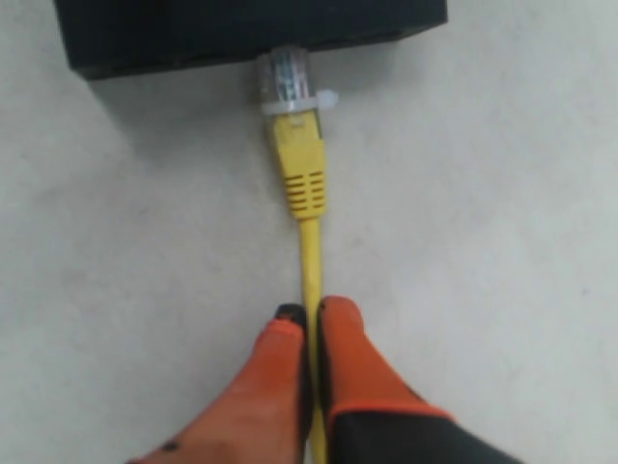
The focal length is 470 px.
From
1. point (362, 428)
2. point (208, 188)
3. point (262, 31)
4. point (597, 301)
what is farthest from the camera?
point (597, 301)

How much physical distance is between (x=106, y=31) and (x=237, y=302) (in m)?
0.075

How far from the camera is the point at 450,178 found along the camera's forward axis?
149 mm

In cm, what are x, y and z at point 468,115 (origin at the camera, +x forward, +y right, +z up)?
(14.8, 5.0, 3.0)

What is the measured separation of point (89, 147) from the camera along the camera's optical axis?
11.5 centimetres

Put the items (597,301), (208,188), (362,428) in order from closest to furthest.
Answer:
(362,428)
(208,188)
(597,301)

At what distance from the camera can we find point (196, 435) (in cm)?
6.6

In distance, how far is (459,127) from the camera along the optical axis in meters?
0.147

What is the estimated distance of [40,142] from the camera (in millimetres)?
112

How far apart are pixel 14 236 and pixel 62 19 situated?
5.3 centimetres

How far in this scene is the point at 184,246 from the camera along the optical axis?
12.5 centimetres

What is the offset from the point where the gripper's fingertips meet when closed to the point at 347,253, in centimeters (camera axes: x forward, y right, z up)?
(2.1, 1.0, 2.1)

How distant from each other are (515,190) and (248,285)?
9.2 cm

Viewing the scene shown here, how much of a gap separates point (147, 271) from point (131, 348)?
2.1 cm

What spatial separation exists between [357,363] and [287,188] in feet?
0.158

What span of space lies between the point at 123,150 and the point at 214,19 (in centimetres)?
4.1

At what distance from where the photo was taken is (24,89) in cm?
10.9

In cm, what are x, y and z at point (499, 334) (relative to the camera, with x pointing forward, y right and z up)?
(16.3, 6.5, -4.2)

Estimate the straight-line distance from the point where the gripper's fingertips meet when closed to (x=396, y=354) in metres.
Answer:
0.042

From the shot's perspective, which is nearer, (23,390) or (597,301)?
(23,390)

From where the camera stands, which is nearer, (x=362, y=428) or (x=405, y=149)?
(x=362, y=428)

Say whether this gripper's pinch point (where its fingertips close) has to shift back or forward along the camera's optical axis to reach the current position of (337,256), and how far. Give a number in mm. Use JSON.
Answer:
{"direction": "forward", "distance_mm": 20}

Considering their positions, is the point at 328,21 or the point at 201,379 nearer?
the point at 328,21

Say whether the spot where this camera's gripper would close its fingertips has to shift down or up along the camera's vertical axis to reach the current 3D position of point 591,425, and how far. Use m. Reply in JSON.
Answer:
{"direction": "down", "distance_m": 0.048}

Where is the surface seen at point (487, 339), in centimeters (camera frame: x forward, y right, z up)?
(16.2, 6.1, -4.3)

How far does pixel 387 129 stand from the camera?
0.140 m

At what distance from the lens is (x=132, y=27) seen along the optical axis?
9.1 centimetres
